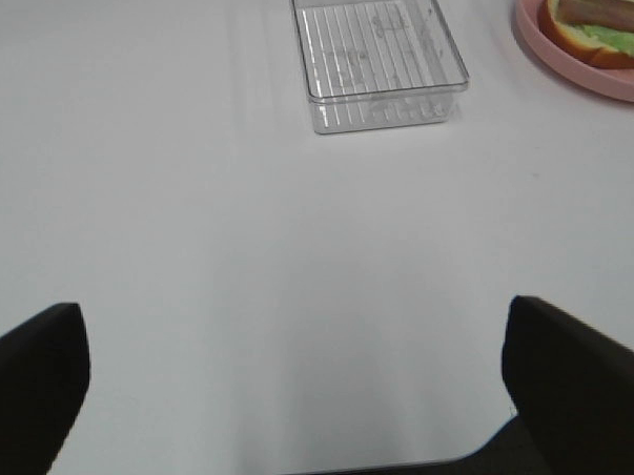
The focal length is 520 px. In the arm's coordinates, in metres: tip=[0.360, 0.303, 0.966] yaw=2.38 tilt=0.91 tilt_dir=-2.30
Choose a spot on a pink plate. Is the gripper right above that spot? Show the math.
Pink plate: pixel (611, 83)
Spot straight below the gripper: (303, 449)
Error right in the image ≈ 0.269 m
Error up in the image ≈ 0.286 m
Image right, in the arm's axes = (cos(yaw), sin(yaw)) = (cos(2.38), sin(2.38)) = (-0.724, 0.690)
Image up, in the arm's axes = (-sin(yaw), cos(yaw)) = (-0.690, -0.724)
Move = error right · image right + error up · image up = 0.269 · (-0.724, 0.690) + 0.286 · (-0.690, -0.724) = (-0.392, -0.021) m
New position = tip + move = (0.360, 0.303) + (-0.392, -0.021) = (-0.032, 0.282) m
Length of the move = √((-0.392)² + (-0.021)²) = 0.393 m
Lined up (within 0.02 m)? 0.393 ≥ 0.02, so no
